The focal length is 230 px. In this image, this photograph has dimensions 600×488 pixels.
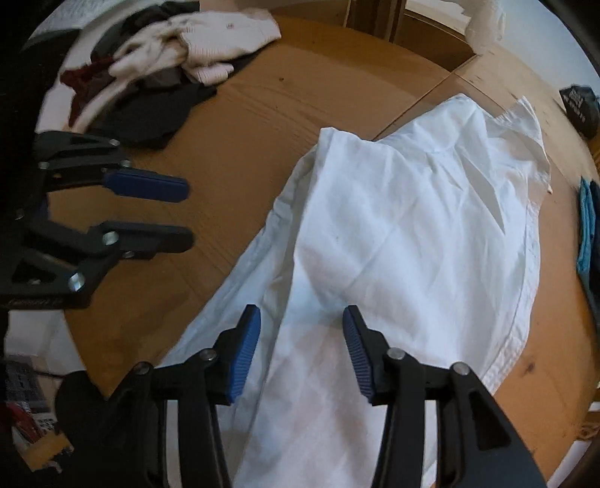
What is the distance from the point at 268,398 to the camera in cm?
10.8

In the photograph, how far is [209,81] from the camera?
219 mm

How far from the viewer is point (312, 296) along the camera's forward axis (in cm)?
12.5

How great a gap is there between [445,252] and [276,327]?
117 mm

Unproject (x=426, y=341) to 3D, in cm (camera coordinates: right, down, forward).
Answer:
(7.5, 5.4, 11.3)

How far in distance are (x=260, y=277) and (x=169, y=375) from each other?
8.2 cm

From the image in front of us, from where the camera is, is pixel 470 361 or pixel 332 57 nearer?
pixel 470 361

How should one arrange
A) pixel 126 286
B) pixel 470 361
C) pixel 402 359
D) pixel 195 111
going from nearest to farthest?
pixel 402 359
pixel 470 361
pixel 126 286
pixel 195 111

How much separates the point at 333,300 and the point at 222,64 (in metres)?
0.319

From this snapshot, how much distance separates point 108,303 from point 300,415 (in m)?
0.190

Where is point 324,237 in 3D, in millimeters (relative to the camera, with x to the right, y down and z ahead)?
(15, -7, 128)

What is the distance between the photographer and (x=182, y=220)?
0.176 metres

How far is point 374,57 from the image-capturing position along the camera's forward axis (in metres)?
0.248

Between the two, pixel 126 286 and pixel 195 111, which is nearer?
pixel 126 286

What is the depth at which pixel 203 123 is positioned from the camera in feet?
0.696

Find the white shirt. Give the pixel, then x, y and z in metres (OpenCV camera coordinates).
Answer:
(412, 233), at (0.071, -0.010, 0.132)

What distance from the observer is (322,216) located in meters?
0.132

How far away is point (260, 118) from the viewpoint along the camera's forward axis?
207 mm
